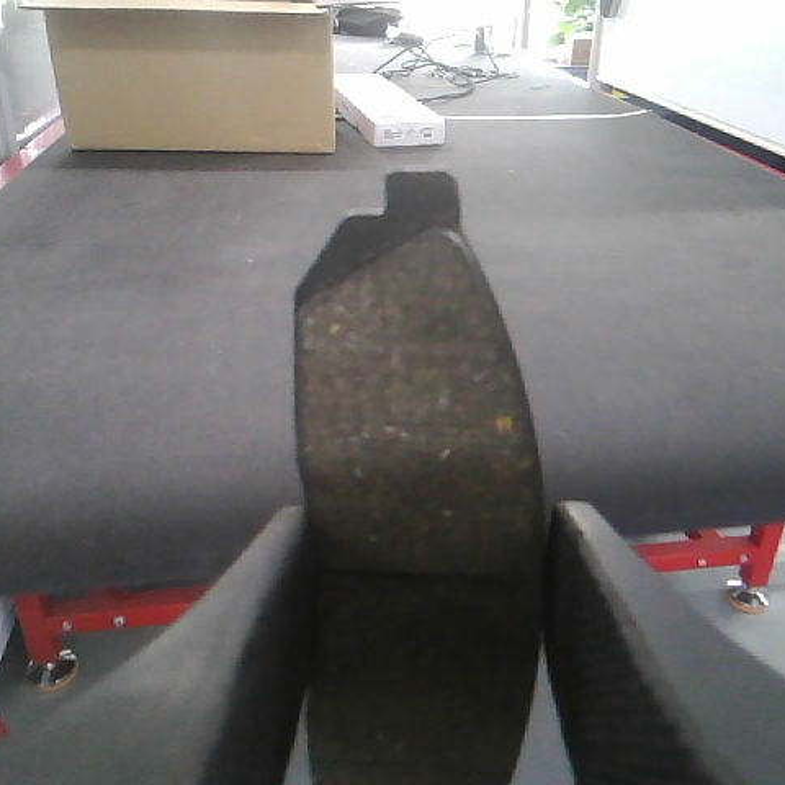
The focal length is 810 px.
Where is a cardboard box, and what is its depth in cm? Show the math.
Location: (154, 74)
Edges: (56, 76), (331, 76)
Size in the image = 331 - 56 = 275 px
Real size ≈ 44.2 cm
Distance from the camera = focal length · real size / size in the image = 810 · 44.2 / 275 = 130.2 cm
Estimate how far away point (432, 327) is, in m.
0.11
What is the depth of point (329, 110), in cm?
140.2
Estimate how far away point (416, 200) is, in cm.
11.6
